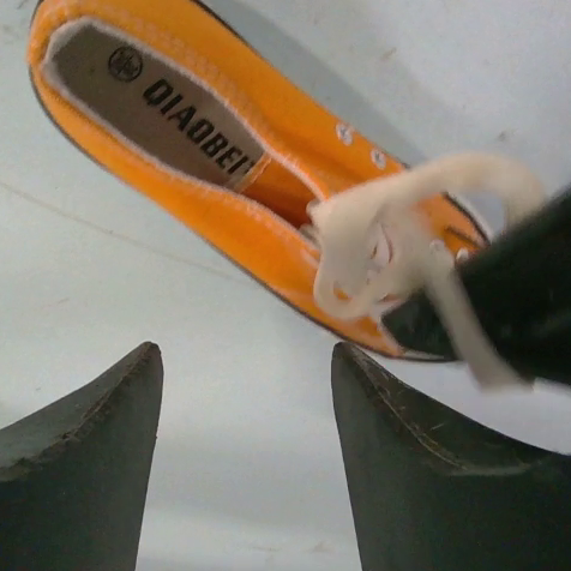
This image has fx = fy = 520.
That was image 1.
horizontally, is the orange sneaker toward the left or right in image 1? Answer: Left
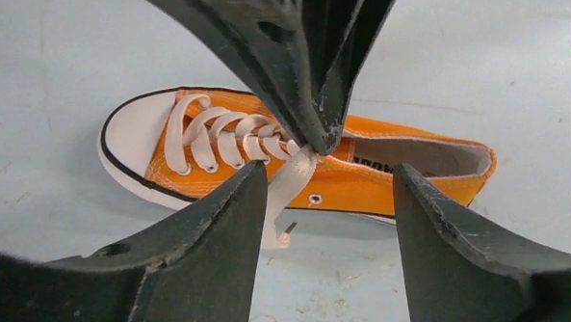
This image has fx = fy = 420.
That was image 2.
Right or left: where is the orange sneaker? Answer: Left
